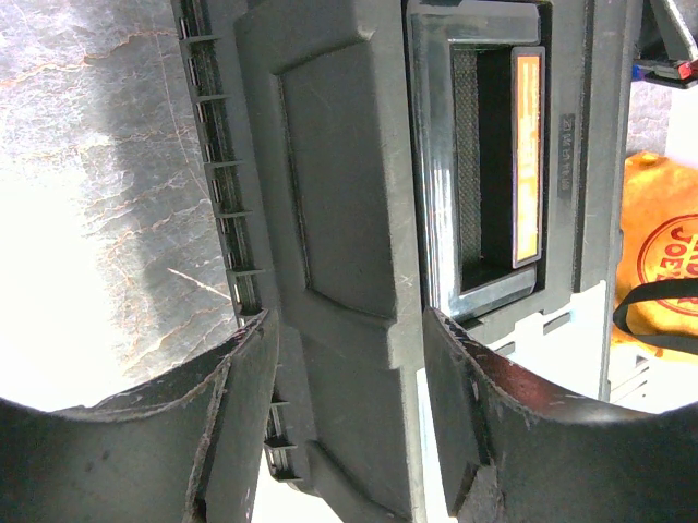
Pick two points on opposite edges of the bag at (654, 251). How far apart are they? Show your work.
Physical size ≈ 29.0 cm
Opposite edges: (654, 155), (654, 356)
Size in pixels = 356 − 155 = 201 px
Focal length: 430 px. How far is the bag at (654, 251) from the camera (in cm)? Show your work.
Depth = focal length × physical size ÷ size in pixels = 430 × 29.0 ÷ 201 = 62.0 cm
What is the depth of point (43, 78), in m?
0.249
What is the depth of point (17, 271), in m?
0.260
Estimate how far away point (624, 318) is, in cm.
59.8
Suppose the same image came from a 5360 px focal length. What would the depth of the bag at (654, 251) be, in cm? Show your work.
Depth = focal length × physical size ÷ size in pixels = 5360 × 29.0 ÷ 201 = 773.3 cm
